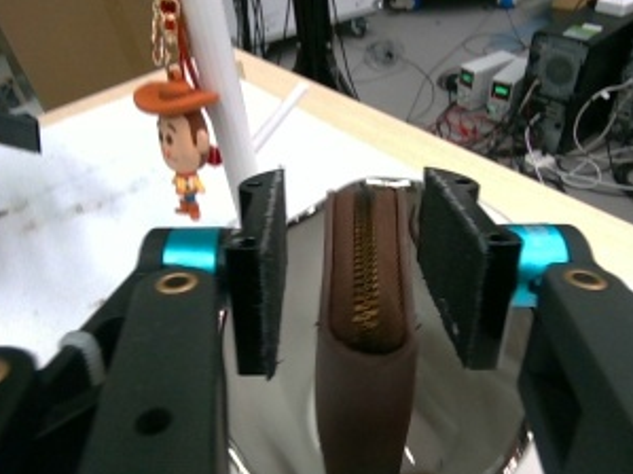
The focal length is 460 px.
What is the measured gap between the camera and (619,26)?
49.48 inches

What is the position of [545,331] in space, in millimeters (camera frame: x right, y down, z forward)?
(36, 15, 73)

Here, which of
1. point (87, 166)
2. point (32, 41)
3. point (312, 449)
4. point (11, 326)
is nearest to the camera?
point (312, 449)

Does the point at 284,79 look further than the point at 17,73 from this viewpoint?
No

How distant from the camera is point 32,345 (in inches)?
11.01

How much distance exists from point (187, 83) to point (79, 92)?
1.884m

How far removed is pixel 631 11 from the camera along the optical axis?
51.43 inches

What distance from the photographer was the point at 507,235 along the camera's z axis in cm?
8.3

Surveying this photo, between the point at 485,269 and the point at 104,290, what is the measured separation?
0.286 m

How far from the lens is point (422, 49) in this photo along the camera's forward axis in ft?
7.222

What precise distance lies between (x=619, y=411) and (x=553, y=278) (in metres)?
0.026

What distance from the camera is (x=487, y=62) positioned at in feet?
5.417

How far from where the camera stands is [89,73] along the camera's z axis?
1.794 metres

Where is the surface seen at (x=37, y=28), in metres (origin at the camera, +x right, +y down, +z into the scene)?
(-0.995, -0.743, 1.623)

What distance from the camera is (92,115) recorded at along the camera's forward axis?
51.9 cm

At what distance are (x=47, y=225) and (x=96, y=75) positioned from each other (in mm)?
1702

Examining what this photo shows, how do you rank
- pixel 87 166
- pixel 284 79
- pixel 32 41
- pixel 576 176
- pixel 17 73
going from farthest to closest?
1. pixel 17 73
2. pixel 32 41
3. pixel 576 176
4. pixel 284 79
5. pixel 87 166

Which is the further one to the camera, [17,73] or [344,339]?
[17,73]

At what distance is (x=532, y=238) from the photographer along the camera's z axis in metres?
0.085

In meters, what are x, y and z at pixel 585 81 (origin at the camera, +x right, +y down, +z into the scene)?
(0.762, -0.441, 1.293)

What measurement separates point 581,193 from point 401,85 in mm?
903

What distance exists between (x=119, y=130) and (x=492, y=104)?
142.3cm

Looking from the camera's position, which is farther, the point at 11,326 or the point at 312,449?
the point at 11,326
